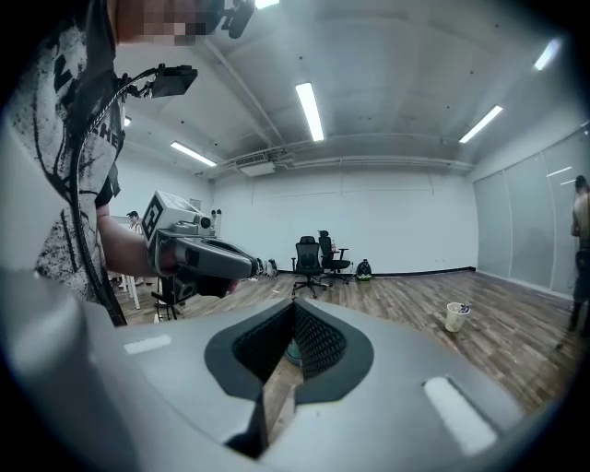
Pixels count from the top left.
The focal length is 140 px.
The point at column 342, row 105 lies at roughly 7.4 feet from the camera.
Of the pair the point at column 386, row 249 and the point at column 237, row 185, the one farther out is the point at column 237, row 185.
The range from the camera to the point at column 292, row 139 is 10.5 feet.
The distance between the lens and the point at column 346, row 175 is 11.0 feet.
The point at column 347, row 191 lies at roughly 10.9 feet from the camera.
